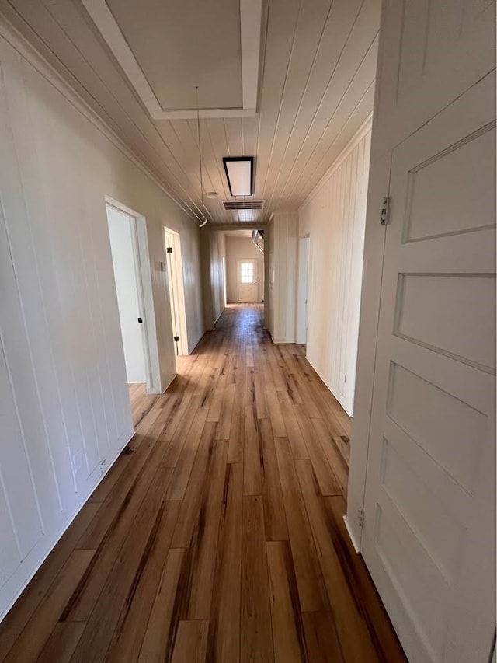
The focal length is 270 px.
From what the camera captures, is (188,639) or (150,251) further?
(150,251)

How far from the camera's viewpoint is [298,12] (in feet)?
3.84

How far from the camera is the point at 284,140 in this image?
2311 mm

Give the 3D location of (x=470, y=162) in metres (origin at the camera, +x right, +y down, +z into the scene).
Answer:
(0.55, -0.42, 0.66)

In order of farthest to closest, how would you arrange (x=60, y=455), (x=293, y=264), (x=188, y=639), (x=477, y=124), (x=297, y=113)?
(x=293, y=264), (x=297, y=113), (x=60, y=455), (x=188, y=639), (x=477, y=124)

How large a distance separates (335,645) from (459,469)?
3.11ft

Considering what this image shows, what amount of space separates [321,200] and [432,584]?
12.1 ft

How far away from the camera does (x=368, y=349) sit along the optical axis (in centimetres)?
121

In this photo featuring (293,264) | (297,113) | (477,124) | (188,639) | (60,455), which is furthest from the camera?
(293,264)

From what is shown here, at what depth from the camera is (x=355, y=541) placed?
141 centimetres

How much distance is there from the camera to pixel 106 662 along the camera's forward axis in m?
1.00

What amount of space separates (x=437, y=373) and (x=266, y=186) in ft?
11.5

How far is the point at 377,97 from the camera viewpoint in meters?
1.09

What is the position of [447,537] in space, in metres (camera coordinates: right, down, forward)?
(0.57, 0.59, 0.76)

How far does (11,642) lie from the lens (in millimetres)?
1070

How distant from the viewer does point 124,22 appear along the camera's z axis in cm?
118

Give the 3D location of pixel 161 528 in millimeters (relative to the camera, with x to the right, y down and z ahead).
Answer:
(-503, 1135, 1531)

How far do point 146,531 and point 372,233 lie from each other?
196 centimetres

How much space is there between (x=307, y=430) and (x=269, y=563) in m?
1.24

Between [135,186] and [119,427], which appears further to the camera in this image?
[135,186]

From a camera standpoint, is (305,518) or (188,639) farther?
(305,518)

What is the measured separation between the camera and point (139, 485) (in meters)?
1.86

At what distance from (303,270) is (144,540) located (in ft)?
14.7
